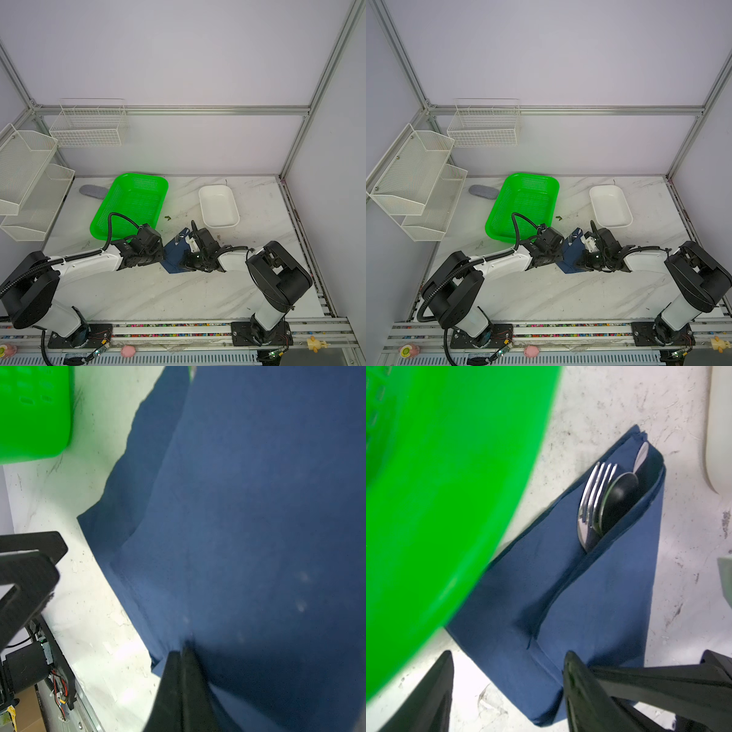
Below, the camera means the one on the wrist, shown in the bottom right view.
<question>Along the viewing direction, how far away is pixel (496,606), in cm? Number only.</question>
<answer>12.7</answer>
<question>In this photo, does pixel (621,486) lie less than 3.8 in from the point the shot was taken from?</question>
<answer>No.</answer>
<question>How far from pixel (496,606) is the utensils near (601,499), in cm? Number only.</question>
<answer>10.3</answer>
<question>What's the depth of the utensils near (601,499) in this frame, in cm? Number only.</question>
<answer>16.1</answer>
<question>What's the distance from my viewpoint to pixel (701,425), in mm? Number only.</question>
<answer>226</answer>
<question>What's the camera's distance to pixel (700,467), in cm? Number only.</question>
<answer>23.0</answer>
